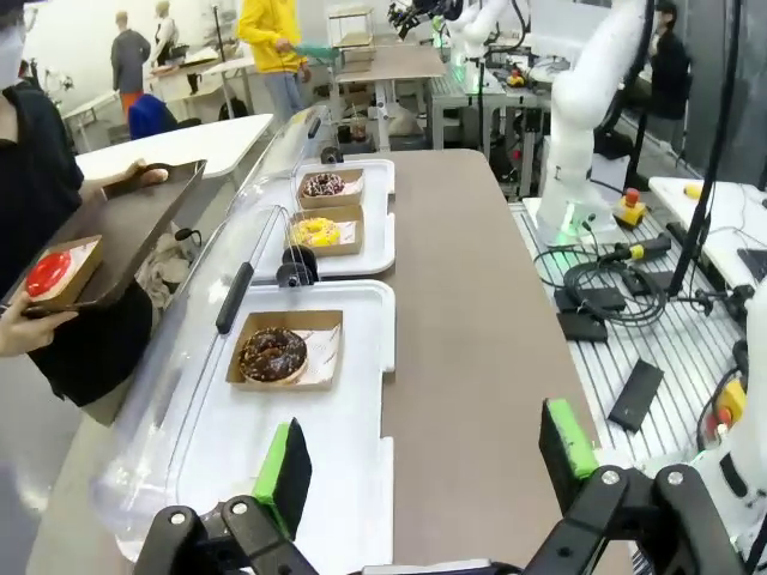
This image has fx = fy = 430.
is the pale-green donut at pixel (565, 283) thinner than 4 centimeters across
No pale-green donut visible
